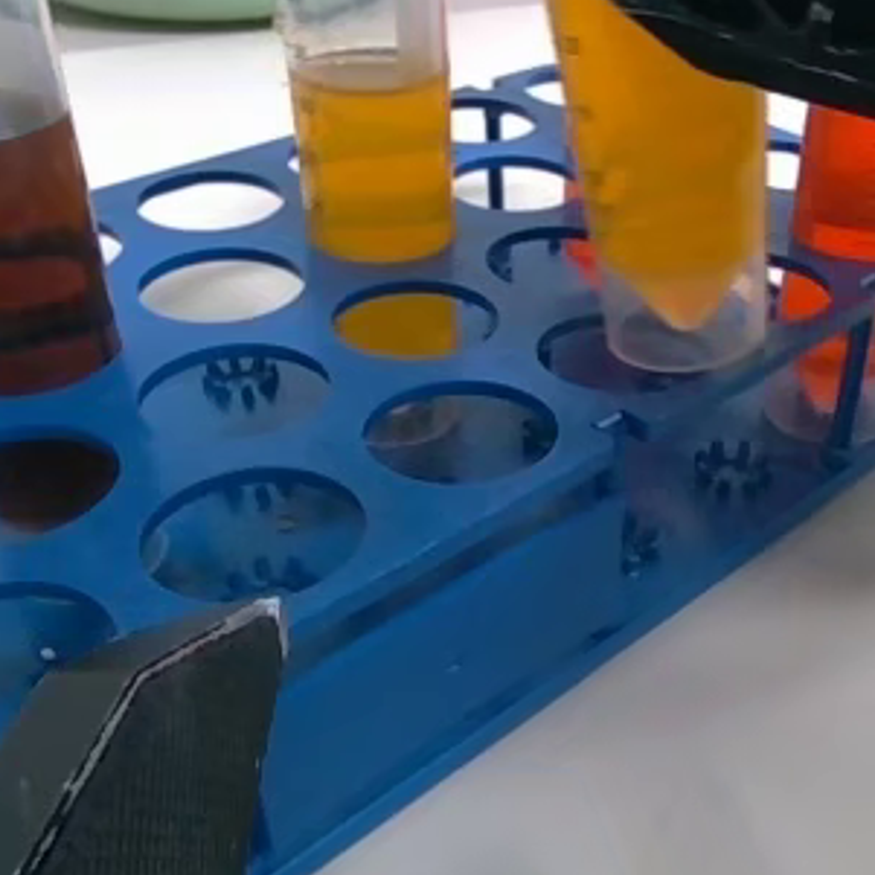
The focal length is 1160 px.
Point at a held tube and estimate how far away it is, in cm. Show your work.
Location: (649, 161)
Edges: (576, 166), (763, 135)
Size in pixels = √((763 − 576)² + (166 − 135)²) = 190 px
Actual size ≈ 2.8 cm
Depth = focal length × actual size ÷ size in pixels = 1160 × 2.8 ÷ 190 = 17.1 cm
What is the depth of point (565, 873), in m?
0.156
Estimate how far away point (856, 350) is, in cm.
21.5
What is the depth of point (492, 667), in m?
0.168
